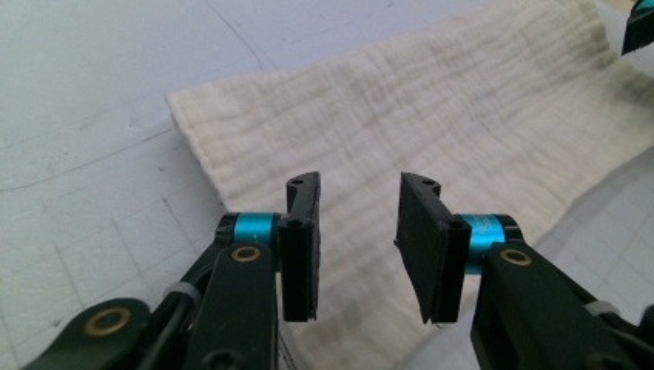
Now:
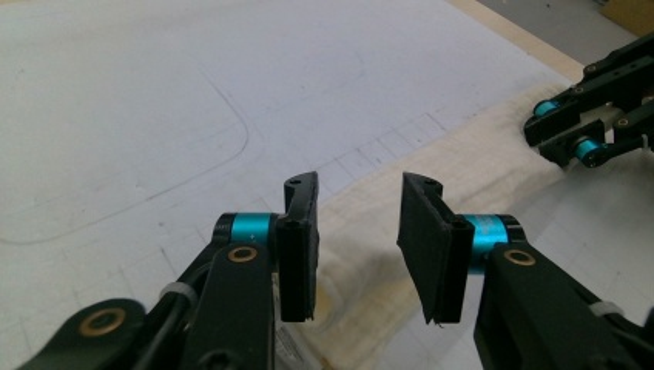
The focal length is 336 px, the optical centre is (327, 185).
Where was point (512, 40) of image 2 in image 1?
out of view
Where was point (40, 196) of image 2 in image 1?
[12, 136]
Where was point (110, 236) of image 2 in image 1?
[99, 183]
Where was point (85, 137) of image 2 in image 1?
[65, 69]
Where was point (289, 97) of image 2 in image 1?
[307, 28]
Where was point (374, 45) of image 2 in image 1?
out of view
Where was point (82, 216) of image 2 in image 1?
[64, 160]
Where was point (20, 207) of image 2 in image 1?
out of view
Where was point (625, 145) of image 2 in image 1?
out of view
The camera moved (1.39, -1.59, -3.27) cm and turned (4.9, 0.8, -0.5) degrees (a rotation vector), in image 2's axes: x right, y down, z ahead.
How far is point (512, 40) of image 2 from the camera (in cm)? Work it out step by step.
In image 1: out of view, so can't triangulate
Estimated depth ≈ 40.3 cm
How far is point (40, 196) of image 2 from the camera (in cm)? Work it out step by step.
In image 1: (12, 136)
Lens distortion: small
With the camera's turn undone = (12, 136) rotated by (-4.9, -0.8, 0.5) degrees = (6, 162)
Parallax in x = 6 - 40 = -34 px
Pixels from centre = 6 - 327 = -321 px
Depth = (focal length * move right - pixels from centre * move ahead) / parallax = (336 * 1.39 - (-321) * (-3.27)) / (-34) = (467.04 - 1049.67) / (-34) = -582.63 / (-34) = 17.1 cm
